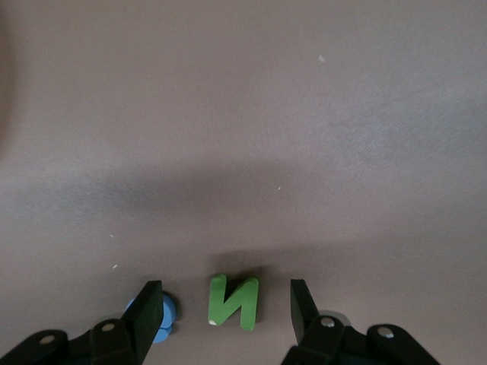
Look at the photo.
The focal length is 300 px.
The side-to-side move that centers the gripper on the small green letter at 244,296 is 10mm to the right.
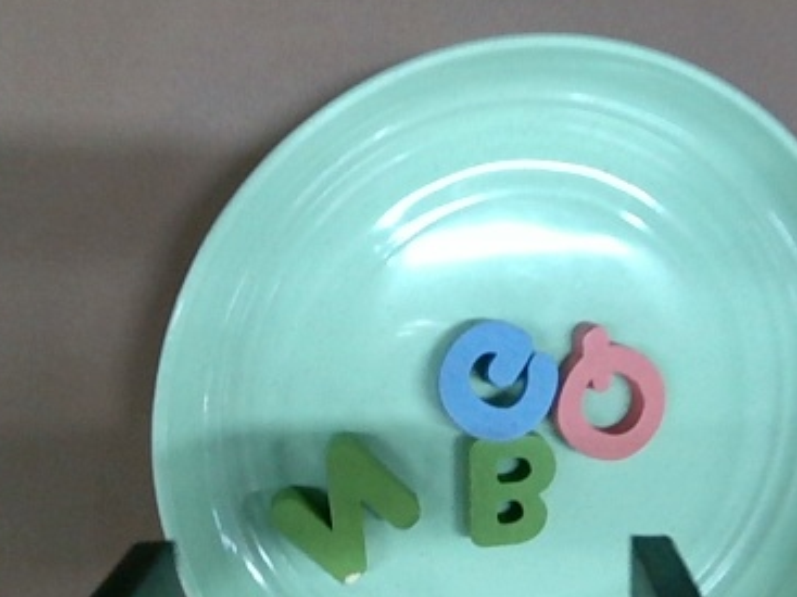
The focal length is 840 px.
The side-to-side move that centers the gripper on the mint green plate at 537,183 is 32mm to the right.
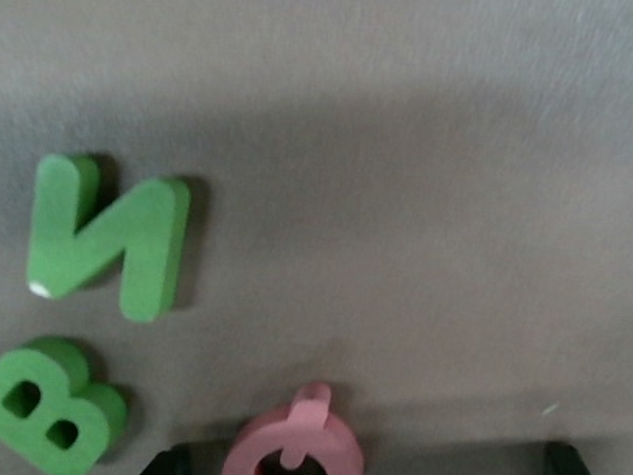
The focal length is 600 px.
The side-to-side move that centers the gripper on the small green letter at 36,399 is 77mm to the left.
